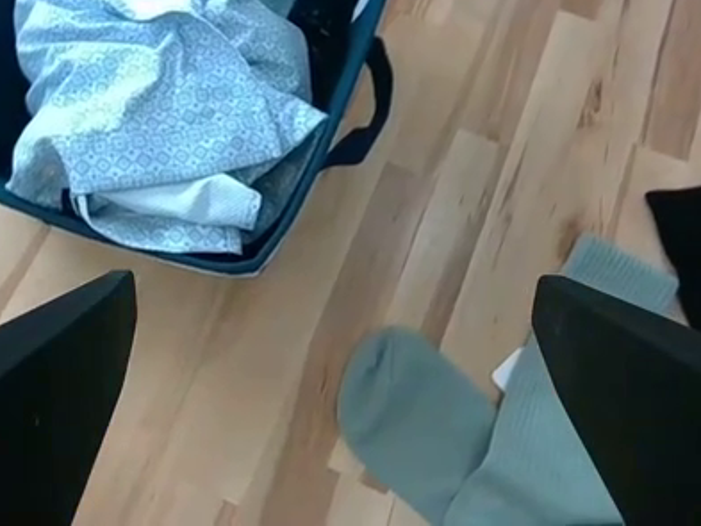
[request] Side offset from my fingertips to the grey-green cloth seen at <484, 471>? Reply in plain English.
[reply] Roughly 5.0 in to the right for the grey-green cloth seen at <484, 471>.
[request] Lateral offset direction of the light grey sock seen at <412, 410> relative to the TCP: left or right? Reply in plain English.
[reply] Pretty sure it's right.
[request] Is the light grey sock seen at <412, 410> beyond where the jaws end up after a 20 in advance along their pointing direction?
[reply] no
